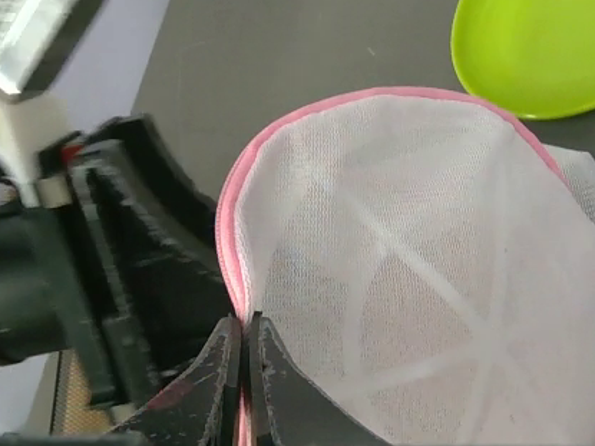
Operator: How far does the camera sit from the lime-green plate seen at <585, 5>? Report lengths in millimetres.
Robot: about 337 millimetres
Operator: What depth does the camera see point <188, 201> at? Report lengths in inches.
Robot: about 8.9 inches
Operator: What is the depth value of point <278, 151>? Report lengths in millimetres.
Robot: about 153 millimetres
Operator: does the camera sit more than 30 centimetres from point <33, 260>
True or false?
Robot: false
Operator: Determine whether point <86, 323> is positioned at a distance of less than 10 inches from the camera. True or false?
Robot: true
